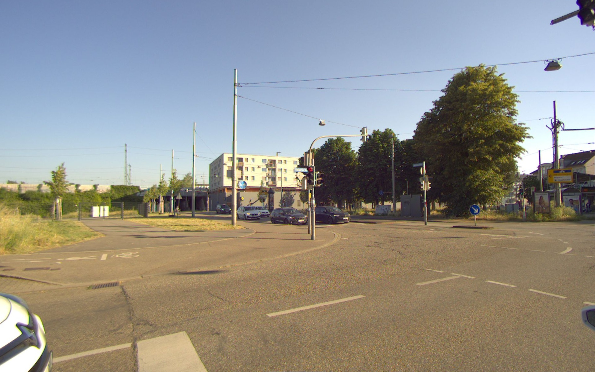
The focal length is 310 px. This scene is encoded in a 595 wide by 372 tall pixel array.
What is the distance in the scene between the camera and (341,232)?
1552cm

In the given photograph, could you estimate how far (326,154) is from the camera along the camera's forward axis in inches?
2276

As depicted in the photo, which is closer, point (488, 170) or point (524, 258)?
point (524, 258)

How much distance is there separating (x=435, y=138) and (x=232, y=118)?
833 inches

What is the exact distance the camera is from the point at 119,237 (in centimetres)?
1325

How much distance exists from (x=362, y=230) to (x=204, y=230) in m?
8.23

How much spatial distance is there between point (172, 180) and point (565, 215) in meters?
39.5

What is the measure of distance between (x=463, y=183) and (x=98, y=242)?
31.9 meters

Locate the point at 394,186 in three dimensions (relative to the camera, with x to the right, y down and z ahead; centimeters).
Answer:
(1517, -33, 4905)

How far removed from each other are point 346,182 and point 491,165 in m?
26.5

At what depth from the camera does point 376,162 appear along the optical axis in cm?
4861

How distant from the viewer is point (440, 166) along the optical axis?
37526 mm

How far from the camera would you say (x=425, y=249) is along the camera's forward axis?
9462 mm

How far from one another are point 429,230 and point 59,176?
34.0 metres

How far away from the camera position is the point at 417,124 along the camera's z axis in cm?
3293

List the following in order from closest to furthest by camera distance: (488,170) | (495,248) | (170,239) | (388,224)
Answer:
1. (495,248)
2. (170,239)
3. (388,224)
4. (488,170)

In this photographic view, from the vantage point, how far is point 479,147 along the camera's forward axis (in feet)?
94.7

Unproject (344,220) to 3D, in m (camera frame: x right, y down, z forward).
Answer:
(3.63, 2.53, 24.63)

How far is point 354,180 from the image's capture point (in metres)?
56.1

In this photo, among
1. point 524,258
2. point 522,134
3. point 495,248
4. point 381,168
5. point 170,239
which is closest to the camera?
point 524,258

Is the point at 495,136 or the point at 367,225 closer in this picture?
the point at 367,225

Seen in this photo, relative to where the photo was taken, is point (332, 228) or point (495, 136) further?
point (495, 136)

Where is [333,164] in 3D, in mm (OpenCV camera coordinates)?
(6151, -4052, 54868)
